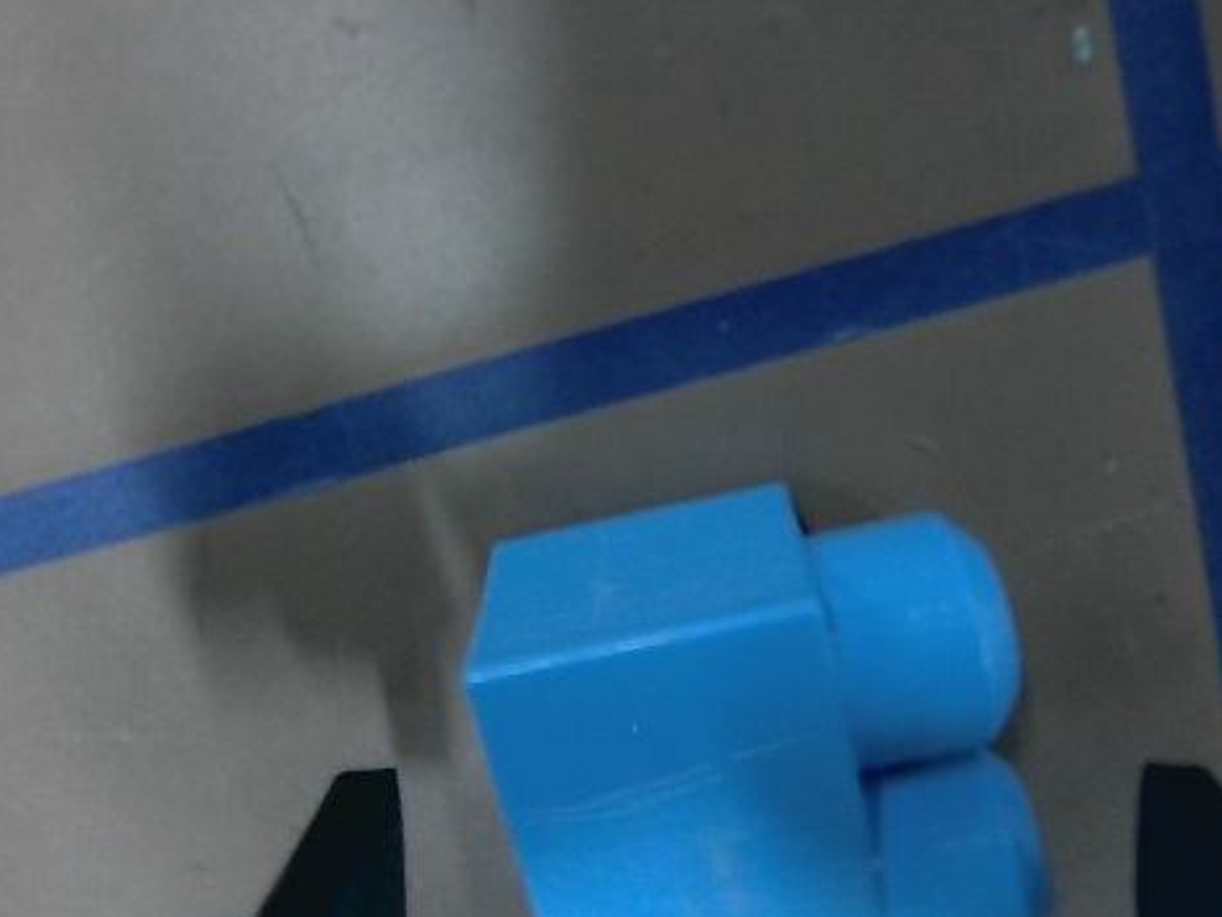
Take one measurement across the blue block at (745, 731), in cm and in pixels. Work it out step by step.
Physical size ≈ 5.4 cm
Endpoints: (485, 742), (1001, 722)
Size in pixels = √((1001 - 485)² + (742 - 722)²) = 516 px
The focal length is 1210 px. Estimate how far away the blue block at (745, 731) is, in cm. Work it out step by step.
Depth = focal length × physical size / size in pixels = 1210 × 5.4 / 516 = 12.7 cm
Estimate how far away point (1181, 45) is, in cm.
13.3
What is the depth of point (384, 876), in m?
0.137
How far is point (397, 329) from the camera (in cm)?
14.1
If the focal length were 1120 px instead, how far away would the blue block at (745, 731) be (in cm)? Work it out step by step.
Depth = focal length × physical size / size in pixels = 1120 × 5.4 / 516 = 11.7 cm
